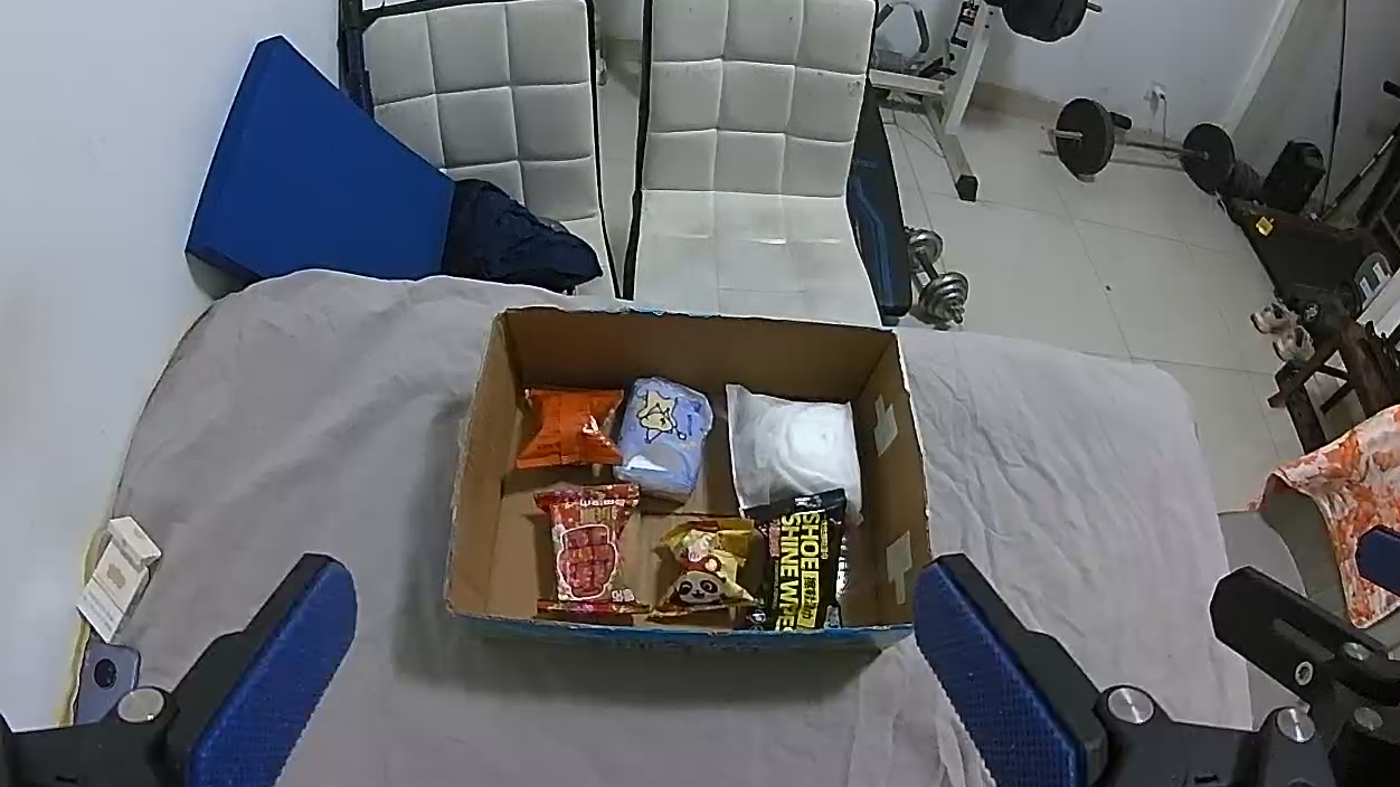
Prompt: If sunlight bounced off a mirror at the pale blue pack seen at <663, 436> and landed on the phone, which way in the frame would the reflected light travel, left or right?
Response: left

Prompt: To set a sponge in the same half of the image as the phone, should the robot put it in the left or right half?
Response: left

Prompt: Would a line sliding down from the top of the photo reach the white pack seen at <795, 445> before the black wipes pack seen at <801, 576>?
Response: yes

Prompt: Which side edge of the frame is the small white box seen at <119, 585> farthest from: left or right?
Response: right

